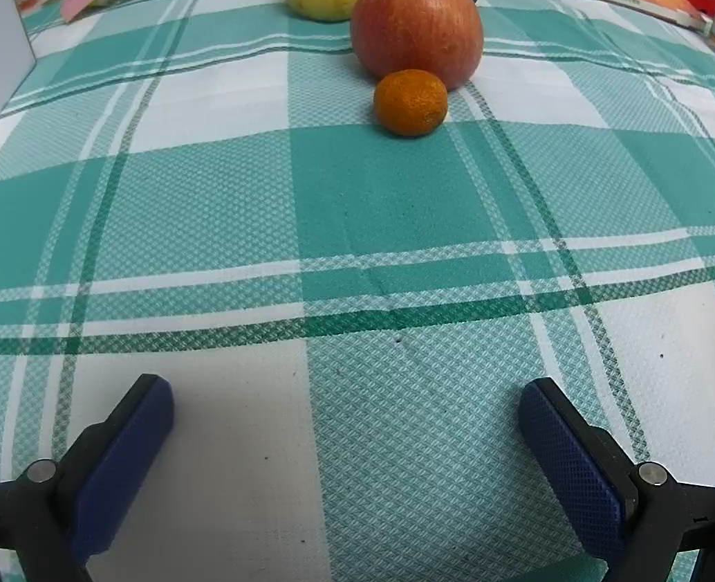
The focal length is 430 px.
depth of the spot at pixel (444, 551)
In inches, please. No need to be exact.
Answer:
4in
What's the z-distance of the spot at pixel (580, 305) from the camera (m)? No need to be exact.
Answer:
0.13m
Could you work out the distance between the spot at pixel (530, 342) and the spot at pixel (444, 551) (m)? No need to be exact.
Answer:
0.07m
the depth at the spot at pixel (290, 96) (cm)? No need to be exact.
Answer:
19cm
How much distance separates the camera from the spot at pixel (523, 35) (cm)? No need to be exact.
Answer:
25cm
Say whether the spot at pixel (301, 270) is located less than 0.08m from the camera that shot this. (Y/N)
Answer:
N
